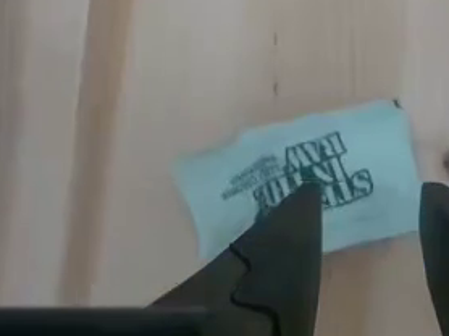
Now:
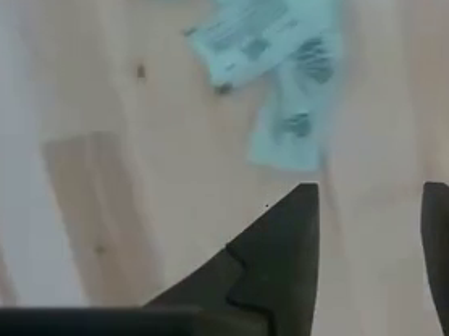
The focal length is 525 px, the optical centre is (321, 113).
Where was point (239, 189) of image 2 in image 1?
out of view
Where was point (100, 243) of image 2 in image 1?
out of view
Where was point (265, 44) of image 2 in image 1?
out of view
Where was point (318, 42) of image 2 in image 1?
out of view
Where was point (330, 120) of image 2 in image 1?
out of view
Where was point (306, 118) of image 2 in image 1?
out of view
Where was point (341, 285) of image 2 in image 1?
out of view
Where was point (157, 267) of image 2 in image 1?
out of view
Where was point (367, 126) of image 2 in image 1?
out of view
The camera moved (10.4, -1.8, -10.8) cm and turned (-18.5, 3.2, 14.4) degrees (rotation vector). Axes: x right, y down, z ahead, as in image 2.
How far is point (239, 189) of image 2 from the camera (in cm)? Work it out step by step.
In image 1: out of view, so can't triangulate
Depth ≈ 24.7 cm
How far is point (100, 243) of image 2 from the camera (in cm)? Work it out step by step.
In image 1: out of view, so can't triangulate
Depth ≈ 25.2 cm
